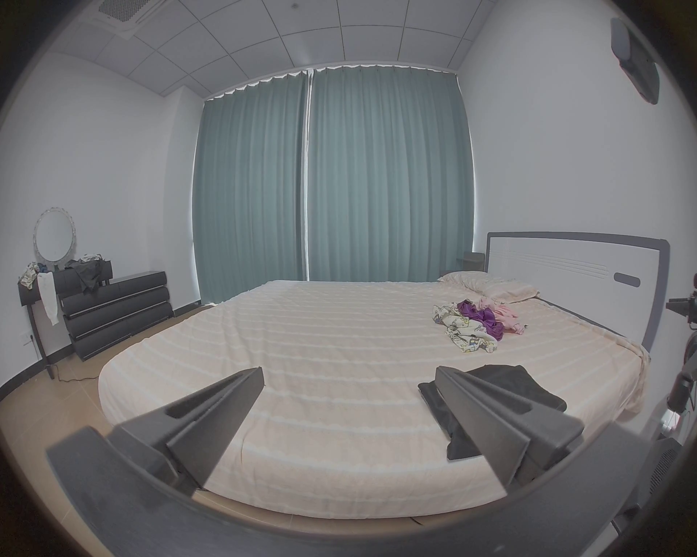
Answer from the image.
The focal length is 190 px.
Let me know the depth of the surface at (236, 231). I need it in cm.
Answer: Looks like 189.5 cm.
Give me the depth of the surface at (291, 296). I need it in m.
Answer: About 1.160 m.
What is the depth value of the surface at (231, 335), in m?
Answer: Estimated at 0.636 m.
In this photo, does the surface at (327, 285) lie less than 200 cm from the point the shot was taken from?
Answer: yes
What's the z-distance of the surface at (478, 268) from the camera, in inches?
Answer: About 62.0 in from the camera.
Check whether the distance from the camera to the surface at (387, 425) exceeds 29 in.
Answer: no
